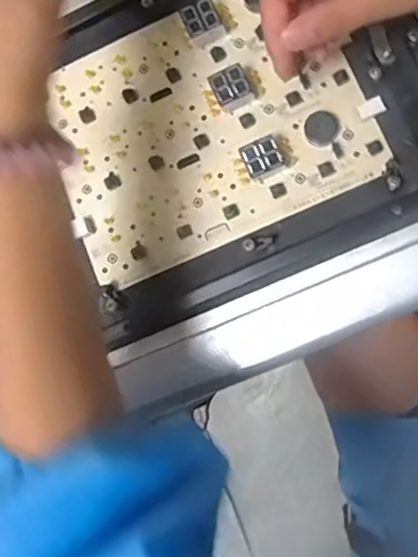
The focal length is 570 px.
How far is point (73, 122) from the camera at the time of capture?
405 mm

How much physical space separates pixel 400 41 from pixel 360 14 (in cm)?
9.4

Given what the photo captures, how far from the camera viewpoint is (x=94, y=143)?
0.402 metres

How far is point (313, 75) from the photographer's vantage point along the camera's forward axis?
369 millimetres

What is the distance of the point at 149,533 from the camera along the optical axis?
0.779 ft

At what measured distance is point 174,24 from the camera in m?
0.389

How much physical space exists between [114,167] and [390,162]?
18.9cm

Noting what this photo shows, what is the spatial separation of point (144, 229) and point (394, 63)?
20.1 cm

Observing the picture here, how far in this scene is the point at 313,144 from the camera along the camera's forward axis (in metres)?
0.367

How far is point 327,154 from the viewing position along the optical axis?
366 mm

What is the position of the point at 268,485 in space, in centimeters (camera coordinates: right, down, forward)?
(11.2, 37.4, 111.9)

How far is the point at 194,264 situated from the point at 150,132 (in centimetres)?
9.8

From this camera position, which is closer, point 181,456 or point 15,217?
point 15,217

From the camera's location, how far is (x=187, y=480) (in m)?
0.275

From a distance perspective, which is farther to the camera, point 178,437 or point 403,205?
point 403,205

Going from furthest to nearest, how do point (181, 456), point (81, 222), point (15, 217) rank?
1. point (81, 222)
2. point (181, 456)
3. point (15, 217)

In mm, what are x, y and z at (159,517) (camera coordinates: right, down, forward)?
(-19, 94, 248)

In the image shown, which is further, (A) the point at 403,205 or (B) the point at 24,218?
(A) the point at 403,205

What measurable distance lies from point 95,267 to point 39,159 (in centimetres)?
16.9

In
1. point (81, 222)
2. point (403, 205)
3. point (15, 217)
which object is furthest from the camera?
point (81, 222)

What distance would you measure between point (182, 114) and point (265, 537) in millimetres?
938

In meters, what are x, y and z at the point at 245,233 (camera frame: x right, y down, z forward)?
(0.025, -0.031, 0.378)

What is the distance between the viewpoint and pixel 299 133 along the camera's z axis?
370mm
